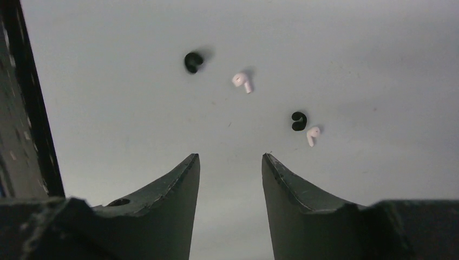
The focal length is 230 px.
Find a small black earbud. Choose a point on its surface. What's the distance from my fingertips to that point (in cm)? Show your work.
Where the fingertips would meet: pixel (230, 157), depth ≈ 14.9 cm
Small black earbud: pixel (299, 116), depth ≈ 32.7 cm
Ahead = object depth − fingertip depth = 32.7 − 14.9 = 17.8 cm
Right of the fingertips ≈ 9.6 cm
Down from the fingertips ≈ -3.7 cm
Straight-line distance = √(ahead² + right² + down²) = √(17.8² + 9.6² + (-3.7)²) = 20.6 cm
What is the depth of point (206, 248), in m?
0.404
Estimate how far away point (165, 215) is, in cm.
7.3
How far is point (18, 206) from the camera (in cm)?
3.4
